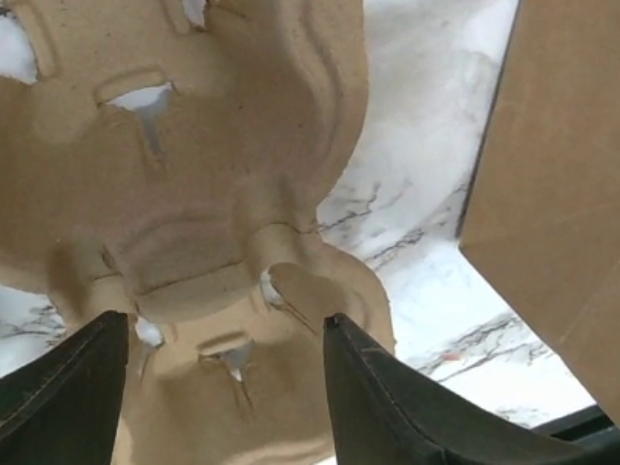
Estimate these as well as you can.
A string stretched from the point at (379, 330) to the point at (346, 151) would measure 6.4cm.
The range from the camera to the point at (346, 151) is 14.4cm.
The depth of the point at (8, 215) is 13.6cm.
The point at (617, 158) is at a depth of 16.5cm.
